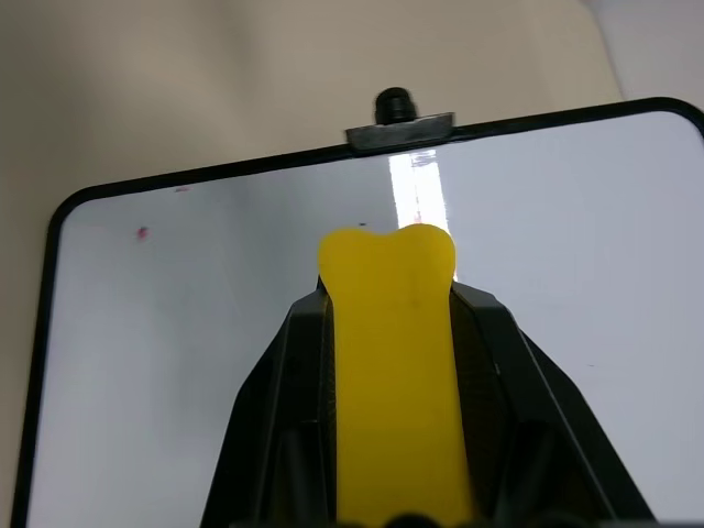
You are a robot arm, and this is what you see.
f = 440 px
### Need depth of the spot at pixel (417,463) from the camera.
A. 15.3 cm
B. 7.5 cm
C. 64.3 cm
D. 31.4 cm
B

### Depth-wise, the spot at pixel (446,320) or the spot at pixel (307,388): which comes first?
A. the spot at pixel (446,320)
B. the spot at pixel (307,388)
B

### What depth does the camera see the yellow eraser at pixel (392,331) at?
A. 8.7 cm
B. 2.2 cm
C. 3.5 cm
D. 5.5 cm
A

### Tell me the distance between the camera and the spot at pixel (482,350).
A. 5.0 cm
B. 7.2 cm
B

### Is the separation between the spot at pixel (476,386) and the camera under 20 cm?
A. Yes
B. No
A

